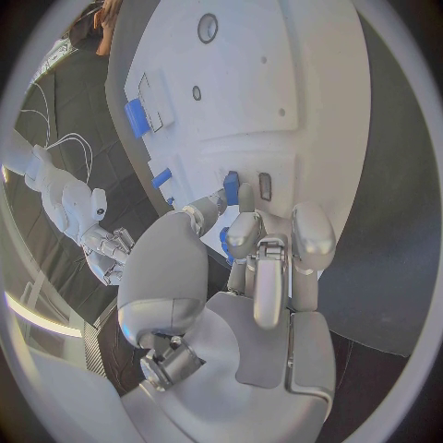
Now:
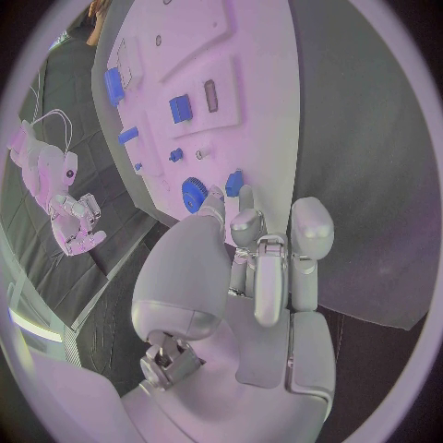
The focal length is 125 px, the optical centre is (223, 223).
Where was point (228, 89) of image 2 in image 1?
[283, 188]
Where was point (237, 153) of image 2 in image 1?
[280, 230]
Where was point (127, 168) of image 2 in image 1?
[153, 187]
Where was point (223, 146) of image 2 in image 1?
[268, 220]
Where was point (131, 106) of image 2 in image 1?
[160, 143]
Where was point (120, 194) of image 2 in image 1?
[141, 200]
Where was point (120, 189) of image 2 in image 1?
[141, 196]
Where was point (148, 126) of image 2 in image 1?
[182, 171]
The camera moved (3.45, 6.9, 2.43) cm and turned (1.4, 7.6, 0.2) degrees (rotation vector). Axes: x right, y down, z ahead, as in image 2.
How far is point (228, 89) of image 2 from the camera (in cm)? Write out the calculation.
In image 1: (283, 188)
Lens distortion: too large to triangulate
Depth by eye ≈ 8.4 cm
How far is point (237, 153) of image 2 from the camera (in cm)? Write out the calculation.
In image 1: (280, 230)
Lens distortion: too large to triangulate
Depth by eye ≈ 12.4 cm
